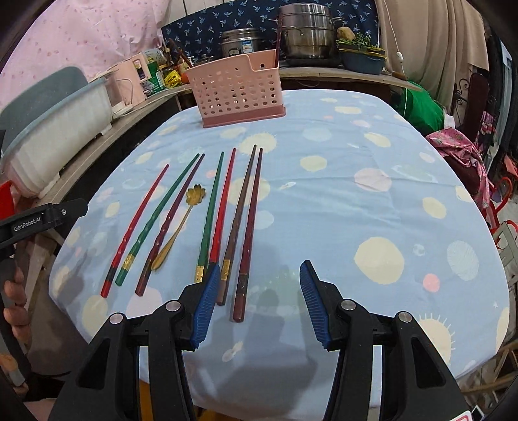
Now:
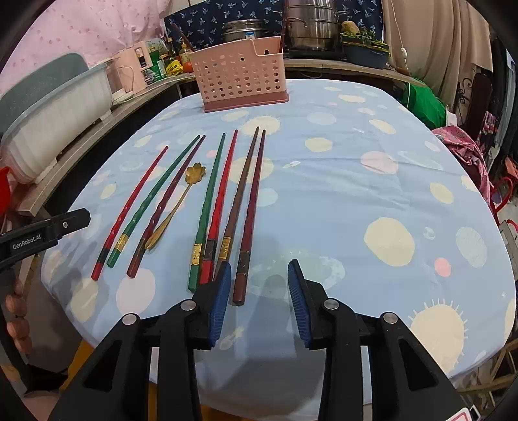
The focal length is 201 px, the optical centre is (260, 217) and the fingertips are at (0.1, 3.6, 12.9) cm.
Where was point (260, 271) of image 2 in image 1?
[257, 291]
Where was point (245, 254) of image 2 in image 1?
[244, 276]
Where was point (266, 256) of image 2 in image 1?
[263, 277]
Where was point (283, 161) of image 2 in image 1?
[279, 182]
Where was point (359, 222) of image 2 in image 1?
[350, 243]
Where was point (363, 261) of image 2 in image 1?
[352, 281]
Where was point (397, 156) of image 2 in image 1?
[391, 171]
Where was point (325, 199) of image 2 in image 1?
[319, 221]
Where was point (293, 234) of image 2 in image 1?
[288, 257]
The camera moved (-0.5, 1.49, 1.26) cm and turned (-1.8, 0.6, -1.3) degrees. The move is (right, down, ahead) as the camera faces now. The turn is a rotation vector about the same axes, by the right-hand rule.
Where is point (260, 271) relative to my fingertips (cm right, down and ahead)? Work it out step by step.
In image 1: (257, 291)
Lens distortion: too large to triangulate
Depth by eye: about 14.1 cm
Right of the camera = (x - centre x) * depth / focal length = (260 - 260) * 14.1 / 201 = 0.0 cm
Down from the camera = (y - centre y) * depth / focal length = (271 - 217) * 14.1 / 201 = 3.8 cm
From the fingertips = (right, down, depth) - fingertips = (0.0, 3.8, 14.1) - (0.1, 3.6, 12.9) = (-0.1, 0.2, 1.2) cm
Between the fingers? maybe
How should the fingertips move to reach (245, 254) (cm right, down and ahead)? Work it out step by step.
In image 1: (244, 276)
Lens distortion: small
With the camera's turn undone = (244, 276) rotated by (1.8, -0.6, 1.3) degrees = (241, 269)
Parallax in y = 269 - 254 = 15 px
Pixels from centre = 269 - 217 = 52 px
Depth = (focal length * move down - pixels from centre * move ahead) / parallax = (201 * 1.49 - 52 * 1.26) / 15 = (299.49 - 65.52) / 15 = 233.97 / 15 = 15.6 cm
Right of the camera = (x - centre x) * depth / focal length = (245 - 260) * 15.6 / 201 = -1.2 cm
Down from the camera = (y - centre y) * depth / focal length = (254 - 217) * 15.6 / 201 = 2.9 cm
From the fingertips = (right, down, depth) - fingertips = (-1.2, 2.9, 15.6) - (0.1, 3.6, 12.9) = (-1.3, -0.7, 2.7) cm
Between the fingers? no
